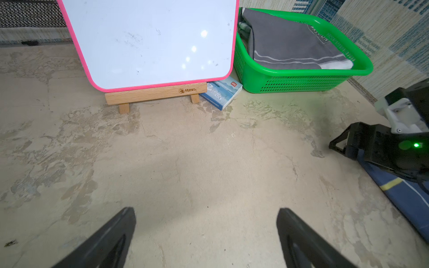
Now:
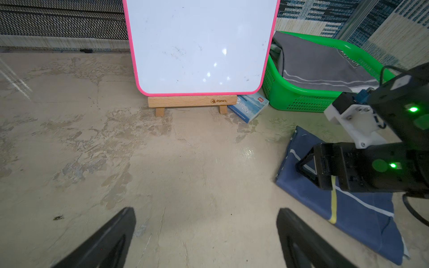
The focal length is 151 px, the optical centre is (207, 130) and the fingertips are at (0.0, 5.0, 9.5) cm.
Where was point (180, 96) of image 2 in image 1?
[142, 89]
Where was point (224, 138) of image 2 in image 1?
[197, 128]
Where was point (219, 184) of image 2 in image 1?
[193, 178]
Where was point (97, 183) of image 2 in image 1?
[56, 197]
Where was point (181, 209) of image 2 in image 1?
[154, 210]
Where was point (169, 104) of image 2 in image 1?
[131, 99]
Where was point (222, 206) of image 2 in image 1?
[198, 200]
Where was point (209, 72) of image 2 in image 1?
[173, 59]
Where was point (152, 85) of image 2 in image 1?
[109, 79]
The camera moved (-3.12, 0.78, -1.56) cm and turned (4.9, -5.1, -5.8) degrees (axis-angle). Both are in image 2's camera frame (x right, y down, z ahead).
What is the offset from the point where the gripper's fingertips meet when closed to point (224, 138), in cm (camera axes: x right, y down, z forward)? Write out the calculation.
Match in image 1: (197, 128)
Lens distortion: small
Corrected for the turn = (197, 128) rotated by (-4.9, 5.1, 5.8) degrees = (210, 141)
Shift in x = 210 - 224 = -14 px
Pixels from centre = 210 - 207 = 3 px
Depth = (focal length * move right - pixels from centre * move ahead) / shift = (151 * (-3.12) - 3 * (-1.56)) / (-14) = (-471.12 - (-4.68)) / (-14) = -466.44 / (-14) = 33.3 cm
Right of the camera ≈ 3.6 cm
Down from the camera ≈ 1.6 cm
From the fingertips = (right, down, depth) - fingertips = (3.6, 1.6, 33.3) - (0.0, 5.0, 9.5) = (3.6, -3.4, 23.8) cm
Between the fingers? no
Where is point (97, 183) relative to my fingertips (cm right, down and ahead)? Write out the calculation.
Match in image 1: (56, 197)
Lens distortion: small
Corrected for the turn = (56, 197) rotated by (-4.9, 5.1, 5.8) degrees = (70, 192)
Shift in x = 70 - 97 = -27 px
Pixels from centre = 70 - 207 = -137 px
Depth = (focal length * move right - pixels from centre * move ahead) / shift = (151 * (-3.12) - (-137) * (-1.56)) / (-27) = (-471.12 - 213.72) / (-27) = -684.84 / (-27) = 25.4 cm
Right of the camera ≈ -18.6 cm
Down from the camera ≈ 8.5 cm
From the fingertips = (right, down, depth) - fingertips = (-18.6, 8.5, 25.4) - (0.0, 5.0, 9.5) = (-18.6, 3.5, 15.9) cm
Between the fingers? no
